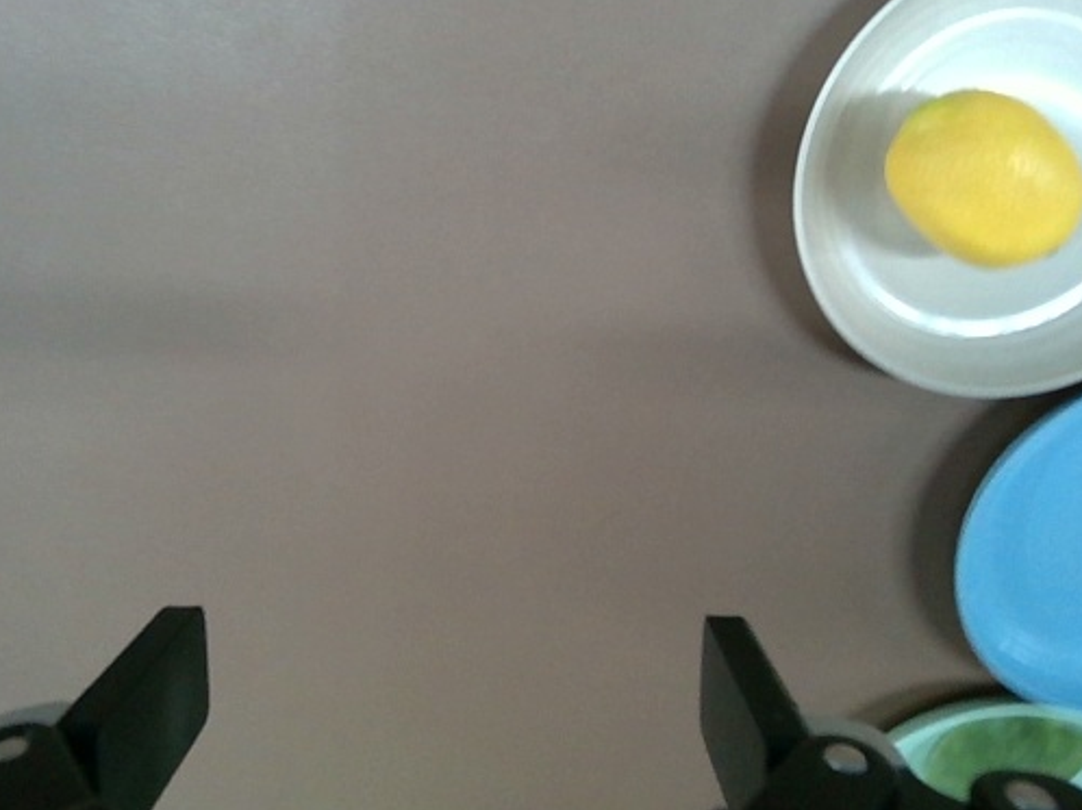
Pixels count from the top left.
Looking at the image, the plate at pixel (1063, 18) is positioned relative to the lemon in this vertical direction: up.
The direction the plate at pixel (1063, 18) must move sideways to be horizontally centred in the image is left.
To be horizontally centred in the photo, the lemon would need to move left.
